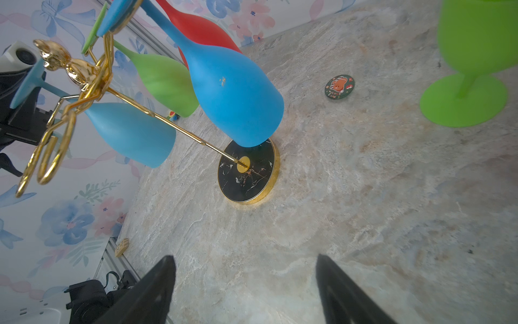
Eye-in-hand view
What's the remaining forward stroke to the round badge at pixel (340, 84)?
29.6 cm
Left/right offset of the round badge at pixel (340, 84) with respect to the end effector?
right 18.2 cm
